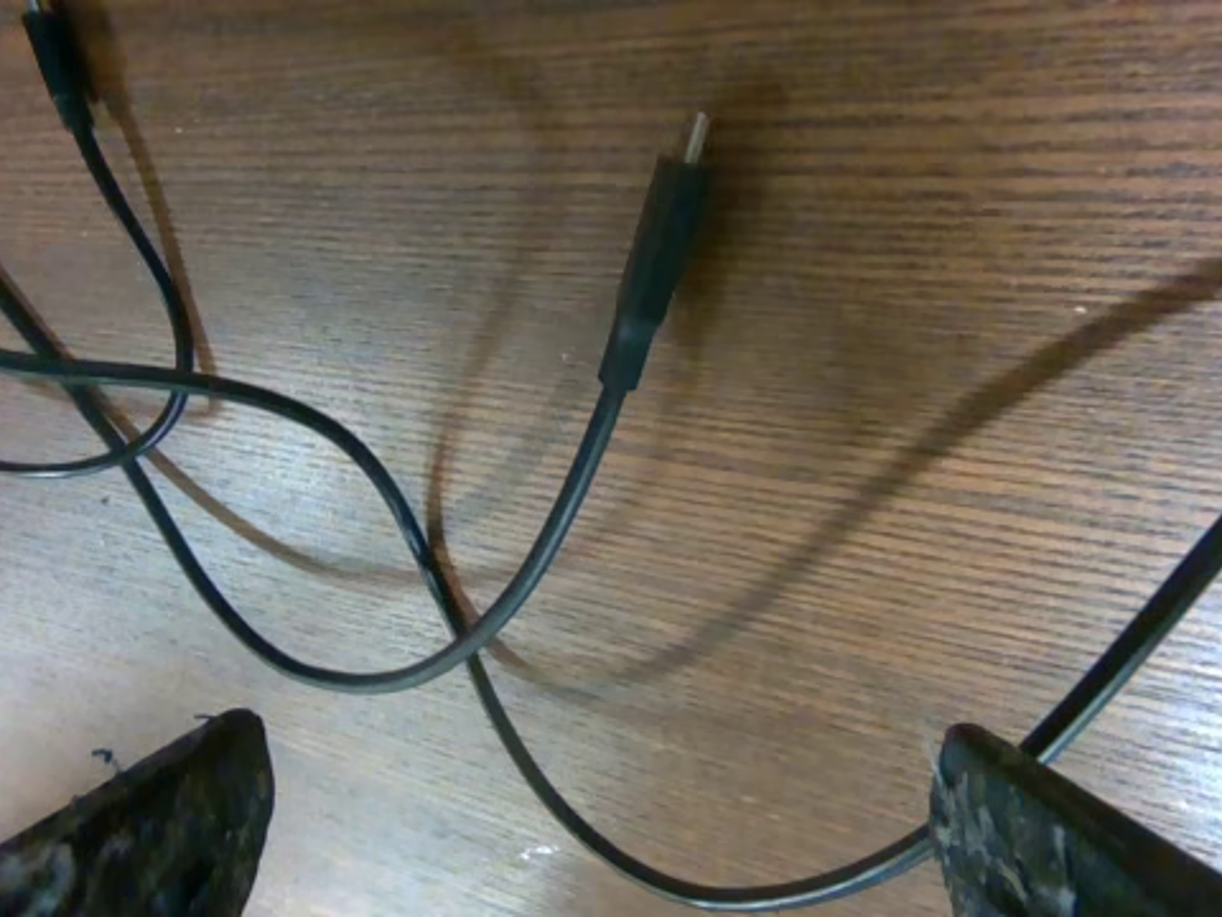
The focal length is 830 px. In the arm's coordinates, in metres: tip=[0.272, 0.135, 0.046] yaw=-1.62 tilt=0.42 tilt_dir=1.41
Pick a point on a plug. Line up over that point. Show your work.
Plug: pixel (675, 202)
Going straight down, the gripper lands at: (744, 546)
Error right in the image ≈ -0.011 m
Error up in the image ≈ 0.058 m
Image right, in the arm's axes = (cos(yaw), sin(yaw)) = (cos(-1.62), sin(-1.62)) = (-0.049, -0.999)
Image up, in the arm's axes = (-sin(yaw), cos(yaw)) = (0.999, -0.049)
Move = error right × image right + error up × image up = -0.011 × (-0.049, -0.999) + 0.058 × (0.999, -0.049) = (0.058, 0.008) m
Target = tip + move = (0.272, 0.135) + (0.058, 0.008) = (0.330, 0.143) m
Distance to move = √(0.058² + 0.008²) = 0.059 m
Lined up before the move (within 0.02 m)? 0.059 ≥ 0.02, so no
